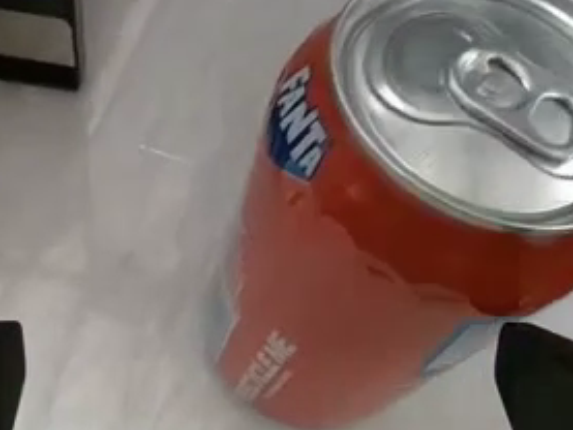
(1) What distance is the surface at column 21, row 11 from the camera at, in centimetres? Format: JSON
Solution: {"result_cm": 20.8}
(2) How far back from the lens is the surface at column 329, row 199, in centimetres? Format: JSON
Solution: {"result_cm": 10.7}
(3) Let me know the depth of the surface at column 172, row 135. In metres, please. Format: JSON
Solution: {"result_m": 0.241}
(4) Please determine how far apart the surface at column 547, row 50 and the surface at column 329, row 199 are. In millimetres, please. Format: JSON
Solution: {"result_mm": 44}
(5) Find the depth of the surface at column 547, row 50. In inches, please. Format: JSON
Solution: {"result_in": 4.6}
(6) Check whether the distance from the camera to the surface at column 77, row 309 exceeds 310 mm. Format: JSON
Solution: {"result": false}
